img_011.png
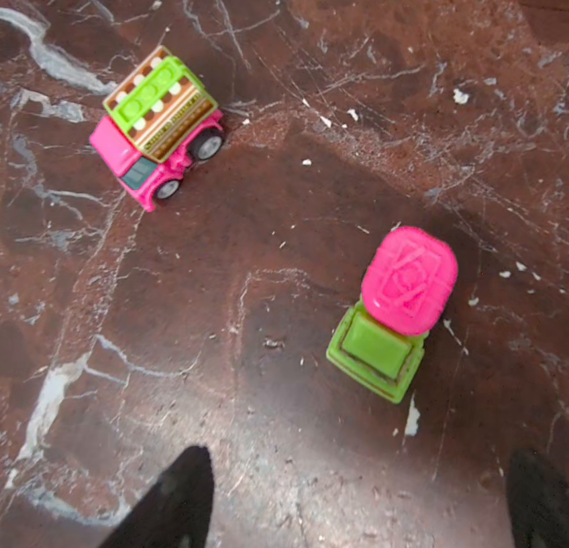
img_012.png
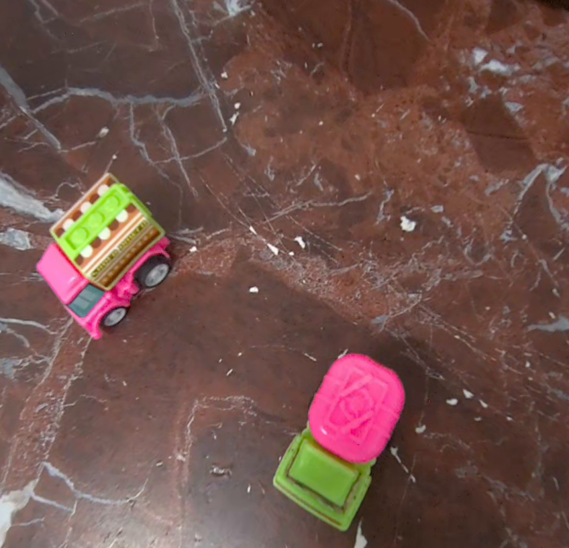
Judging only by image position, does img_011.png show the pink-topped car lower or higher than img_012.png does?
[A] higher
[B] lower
A
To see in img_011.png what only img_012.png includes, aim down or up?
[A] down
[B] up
B
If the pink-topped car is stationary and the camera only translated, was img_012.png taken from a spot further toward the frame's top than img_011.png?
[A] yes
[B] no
A
